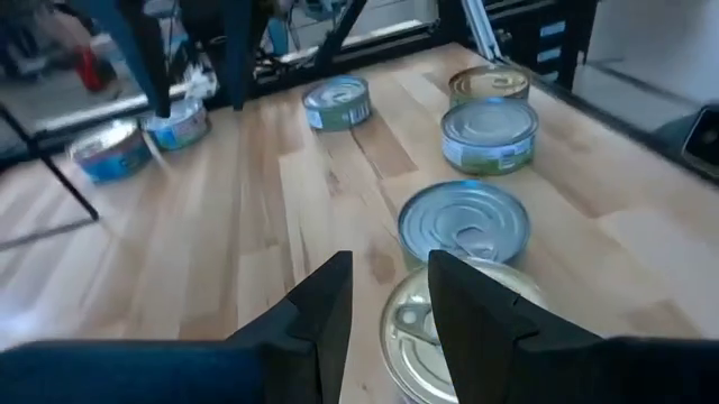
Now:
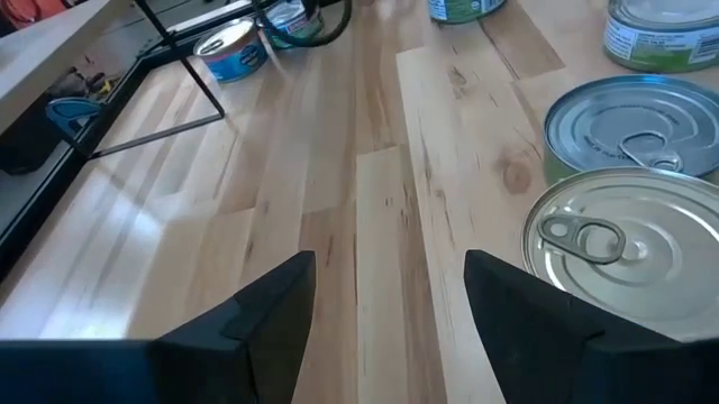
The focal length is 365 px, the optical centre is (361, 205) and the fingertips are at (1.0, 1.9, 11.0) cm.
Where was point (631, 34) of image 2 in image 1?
[458, 147]
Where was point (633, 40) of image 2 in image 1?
[460, 151]
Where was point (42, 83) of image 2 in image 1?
out of view
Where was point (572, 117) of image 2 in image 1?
[419, 215]
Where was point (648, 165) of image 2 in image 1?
[474, 254]
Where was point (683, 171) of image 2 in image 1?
[497, 257]
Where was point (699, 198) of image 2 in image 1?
[503, 278]
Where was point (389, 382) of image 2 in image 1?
out of view
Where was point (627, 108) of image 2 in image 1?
[458, 206]
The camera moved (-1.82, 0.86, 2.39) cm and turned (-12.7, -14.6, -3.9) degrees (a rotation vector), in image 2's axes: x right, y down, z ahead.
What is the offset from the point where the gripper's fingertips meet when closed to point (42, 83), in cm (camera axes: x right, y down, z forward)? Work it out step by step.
In image 1: out of view, so can't triangulate
Depth by eye ≈ 22.7 cm
Right of the camera ≈ -20.2 cm
Down from the camera ≈ -7.7 cm
From the fingertips = (right, down, depth) − fingertips = (-20.2, -7.7, 22.7) − (1.0, 1.9, 11.0) = (-21.2, -9.6, 11.7) cm
If I closed now, would that point be between the fingertips? no
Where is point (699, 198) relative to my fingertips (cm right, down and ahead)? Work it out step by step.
In image 1: (503, 278)
Lens distortion: small
Without the rotation = (503, 278) rotated by (12.7, 14.6, 3.9) degrees = (616, 214)
Disparity in x = 616 − 699 = -83 px
Pixels from centre = 616 − 361 = 255 px
Depth = (focal length × move right − pixels from centre × move ahead) / disparity = (365 × (-1.82) − 255 × 2.39) / (-83) = (-664.3 − 609.45) / (-83) = -1273.75 / (-83) = 15.3 cm
Right of the camera = (x − centre x) × depth / focal length = (699 − 361) × 15.3 / 365 = 14.2 cm
Down from the camera = (y − centre y) × depth / focal length = (198 − 205) × 15.3 / 365 = -0.3 cm
From the fingertips = (right, down, depth) − fingertips = (14.2, -0.3, 15.3) − (1.0, 1.9, 11.0) = (13.2, -2.2, 4.3) cm
If I closed now, would that point be between the fingertips? no
